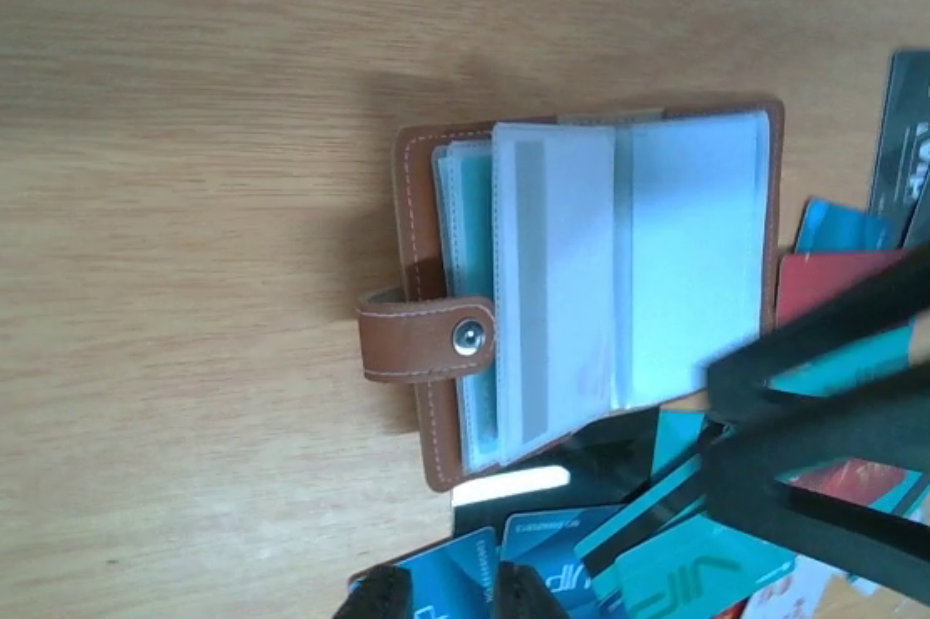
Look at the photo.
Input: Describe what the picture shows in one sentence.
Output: An open brown card holder with clear plastic sleeves lies on a wooden surface, with blue, teal, red and black cards scattered beside it and dark gripper parts at the edge of the view.
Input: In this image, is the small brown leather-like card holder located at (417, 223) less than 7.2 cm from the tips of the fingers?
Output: no
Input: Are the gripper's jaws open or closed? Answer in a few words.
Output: The jaws are open.
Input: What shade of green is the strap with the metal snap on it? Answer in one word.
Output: Brown
